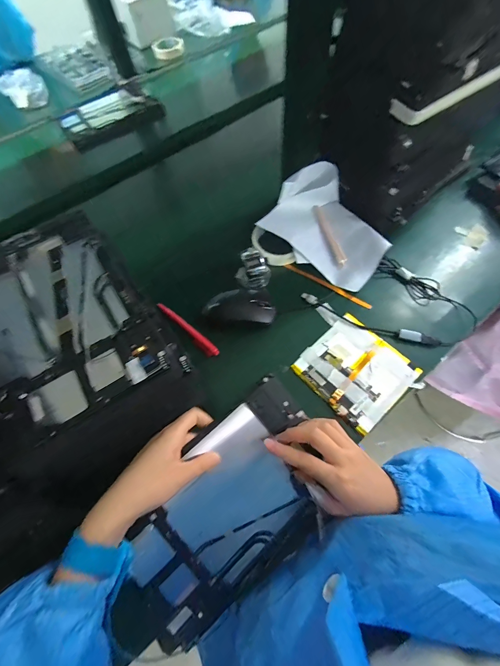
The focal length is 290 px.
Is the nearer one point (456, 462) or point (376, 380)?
point (456, 462)

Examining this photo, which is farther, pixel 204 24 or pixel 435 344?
pixel 204 24

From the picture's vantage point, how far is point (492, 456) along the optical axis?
3.522ft

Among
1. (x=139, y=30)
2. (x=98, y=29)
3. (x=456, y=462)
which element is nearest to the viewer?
(x=456, y=462)

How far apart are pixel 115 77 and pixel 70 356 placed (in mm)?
936

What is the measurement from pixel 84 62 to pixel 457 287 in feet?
3.747

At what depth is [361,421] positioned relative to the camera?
377mm

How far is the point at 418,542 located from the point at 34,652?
0.279m

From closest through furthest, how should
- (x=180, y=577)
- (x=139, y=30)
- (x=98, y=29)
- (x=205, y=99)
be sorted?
1. (x=180, y=577)
2. (x=98, y=29)
3. (x=139, y=30)
4. (x=205, y=99)

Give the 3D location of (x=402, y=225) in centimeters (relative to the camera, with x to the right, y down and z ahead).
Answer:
(25.9, -18.3, 49.7)

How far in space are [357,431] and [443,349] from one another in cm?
17.4

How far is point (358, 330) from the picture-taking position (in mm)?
435

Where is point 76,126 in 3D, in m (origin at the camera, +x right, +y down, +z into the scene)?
(-0.436, -0.520, 0.738)

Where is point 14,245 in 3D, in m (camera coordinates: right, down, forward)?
(-0.266, -0.099, 0.331)

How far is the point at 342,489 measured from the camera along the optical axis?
0.921ft

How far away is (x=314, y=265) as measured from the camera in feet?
1.586

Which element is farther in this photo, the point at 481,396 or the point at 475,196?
the point at 481,396

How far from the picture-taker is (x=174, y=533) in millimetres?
297

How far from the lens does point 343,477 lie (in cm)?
27.9

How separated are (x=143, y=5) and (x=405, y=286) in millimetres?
1100

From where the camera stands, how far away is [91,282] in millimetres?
301

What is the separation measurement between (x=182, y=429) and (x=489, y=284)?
1.592 feet

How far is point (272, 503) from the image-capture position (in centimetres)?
32.5
